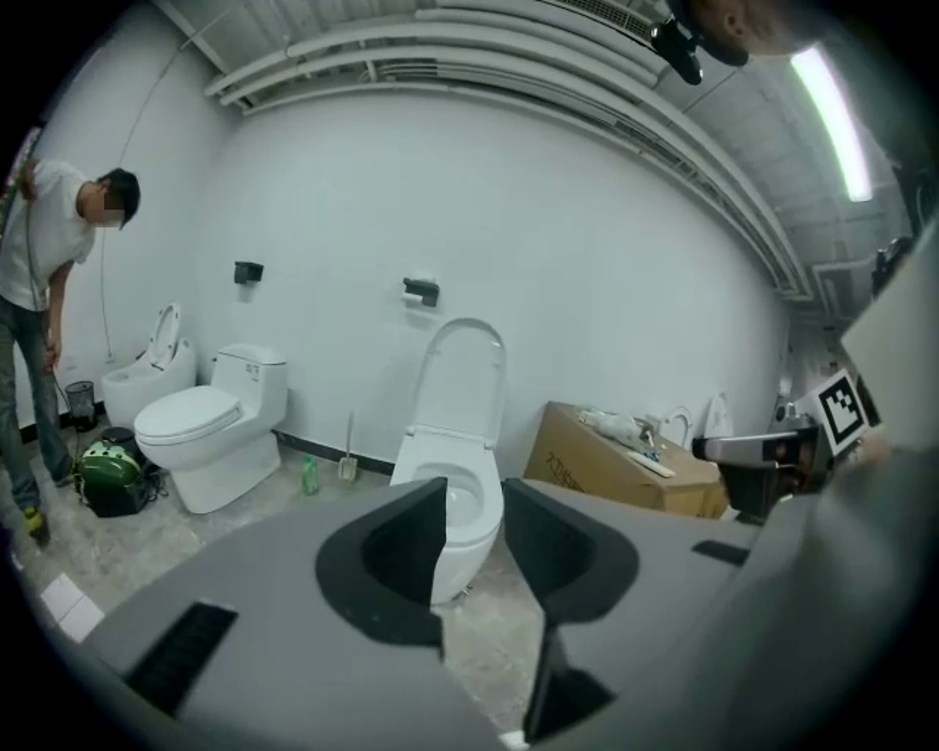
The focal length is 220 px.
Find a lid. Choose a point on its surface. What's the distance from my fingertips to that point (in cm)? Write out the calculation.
Where the fingertips would meet: pixel (488, 475), depth ≈ 11.0 cm
Lid: pixel (458, 374), depth ≈ 93.4 cm
Ahead = object depth − fingertip depth = 93.4 − 11.0 = 82.4 cm
Right of the fingertips ≈ -7.0 cm
Down from the fingertips ≈ -4.9 cm
Total distance = √(ahead² + right² + down²) = √(82.4² + (-7.0)² + (-4.9)²) = 82.8 cm
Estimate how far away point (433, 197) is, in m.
0.994
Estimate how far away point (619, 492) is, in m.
0.550
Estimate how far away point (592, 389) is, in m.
1.227
